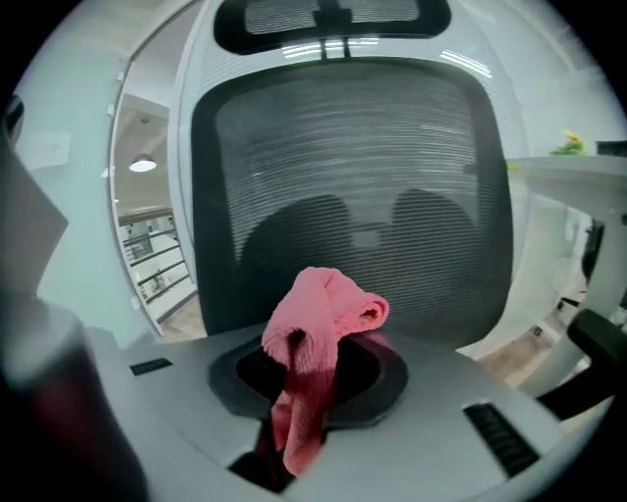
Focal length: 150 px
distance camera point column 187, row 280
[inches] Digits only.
53.0
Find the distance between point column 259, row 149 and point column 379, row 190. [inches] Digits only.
6.6
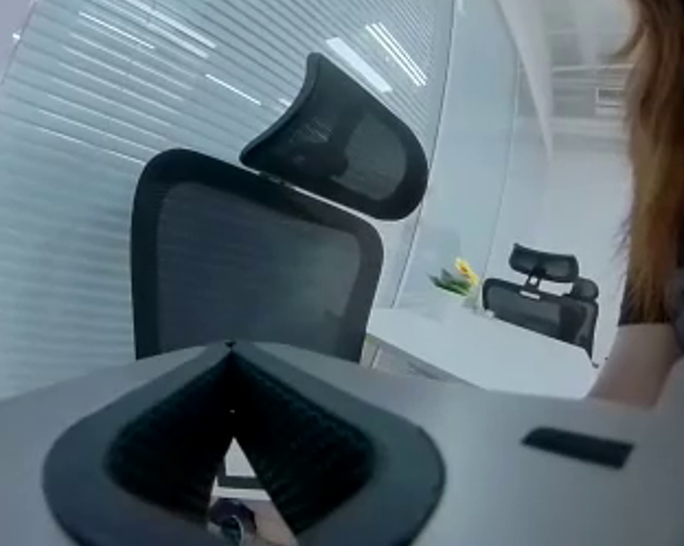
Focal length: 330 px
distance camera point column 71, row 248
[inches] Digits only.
13.3
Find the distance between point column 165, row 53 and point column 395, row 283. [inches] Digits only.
35.1
